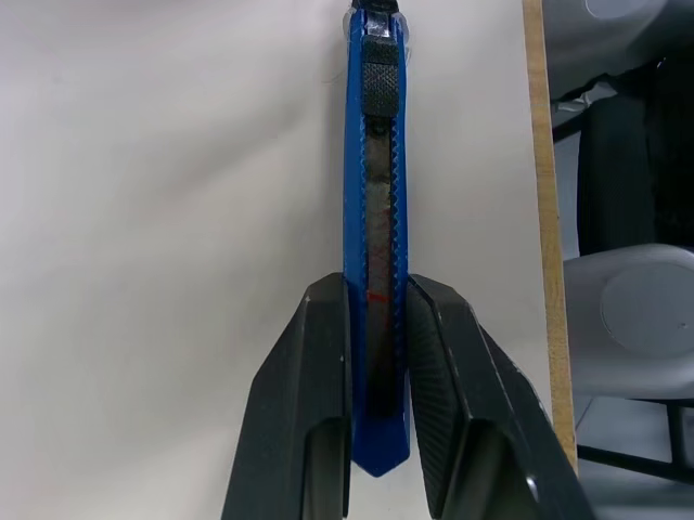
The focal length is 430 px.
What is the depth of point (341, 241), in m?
0.113
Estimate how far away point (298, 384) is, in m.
0.063
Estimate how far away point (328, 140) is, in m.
0.120
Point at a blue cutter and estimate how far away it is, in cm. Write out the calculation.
Position in the image: (374, 163)
Edge pixels: (343, 238), (406, 238)
Size in the image = 406 − 343 = 63 px
Real size ≈ 1.5 cm
Distance from the camera = focal length × real size / size in the image = 430 × 1.5 / 63 = 10.2 cm
